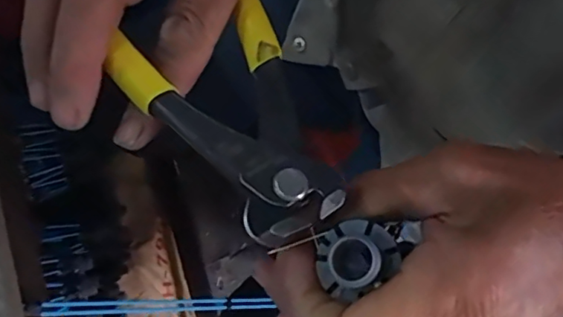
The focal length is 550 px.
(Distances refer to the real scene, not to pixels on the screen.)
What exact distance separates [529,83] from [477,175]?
9.3cm

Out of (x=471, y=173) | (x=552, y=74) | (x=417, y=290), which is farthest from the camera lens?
(x=552, y=74)

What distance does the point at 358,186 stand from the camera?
0.179 metres

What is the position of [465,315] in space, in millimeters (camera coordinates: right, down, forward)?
(47, 41, 140)

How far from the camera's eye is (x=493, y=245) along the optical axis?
0.477ft

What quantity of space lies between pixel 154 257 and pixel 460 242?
763 mm

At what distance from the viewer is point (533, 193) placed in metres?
0.159

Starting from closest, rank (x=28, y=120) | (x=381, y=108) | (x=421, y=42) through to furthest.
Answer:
1. (x=421, y=42)
2. (x=381, y=108)
3. (x=28, y=120)

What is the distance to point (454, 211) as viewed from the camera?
168 millimetres

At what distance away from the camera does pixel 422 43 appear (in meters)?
0.281

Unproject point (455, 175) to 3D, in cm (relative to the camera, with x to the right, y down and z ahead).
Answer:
(5.4, 0.5, 16.8)

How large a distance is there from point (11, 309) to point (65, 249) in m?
0.426

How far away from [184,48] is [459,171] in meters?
0.099

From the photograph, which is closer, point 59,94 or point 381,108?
point 59,94

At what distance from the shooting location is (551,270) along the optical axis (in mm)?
152

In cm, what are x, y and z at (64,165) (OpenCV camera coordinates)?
(-27.7, 0.9, 70.4)

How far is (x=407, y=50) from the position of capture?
0.293 m

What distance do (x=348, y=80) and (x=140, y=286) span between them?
0.533m

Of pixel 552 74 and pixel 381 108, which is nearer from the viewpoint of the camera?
pixel 552 74

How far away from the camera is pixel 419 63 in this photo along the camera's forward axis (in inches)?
11.57

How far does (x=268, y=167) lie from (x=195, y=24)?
5.7 centimetres

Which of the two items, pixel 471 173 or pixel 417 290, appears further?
pixel 471 173

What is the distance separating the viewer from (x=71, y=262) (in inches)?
25.17
